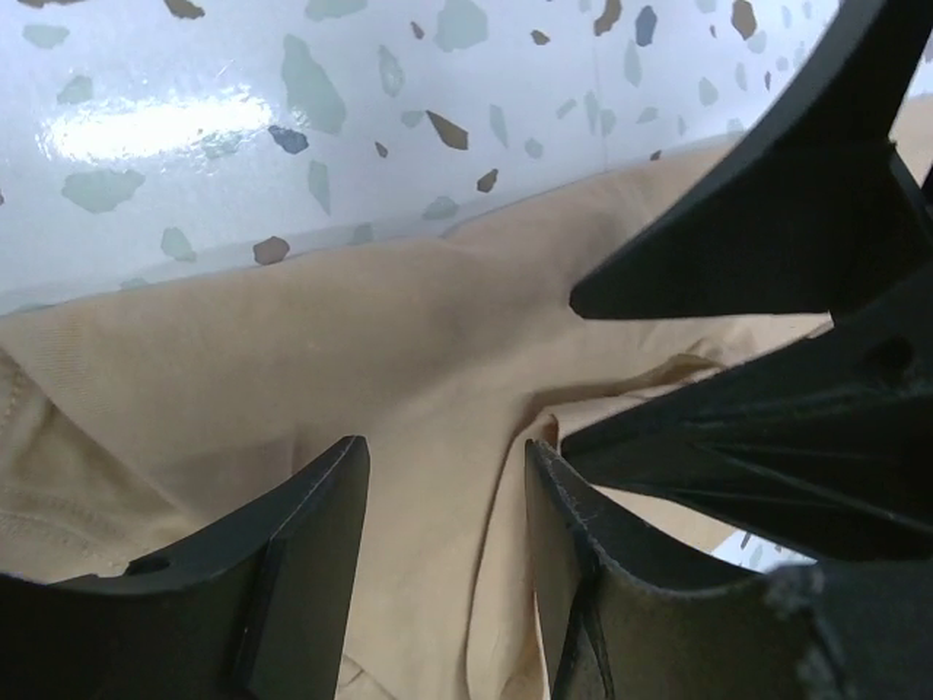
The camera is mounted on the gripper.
- lateral gap from the fingertips to the tan cloth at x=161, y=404: 67 mm to the left
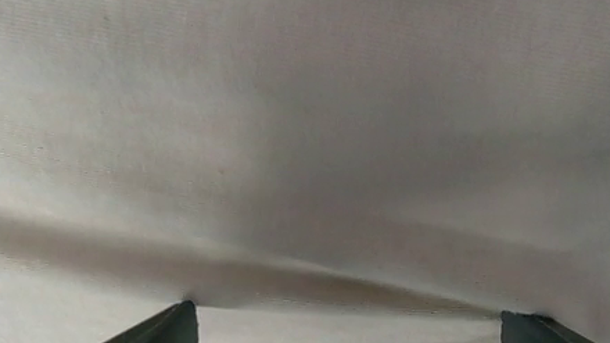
- lateral gap from the fingertips to the tan cloth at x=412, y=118: 14 mm to the right
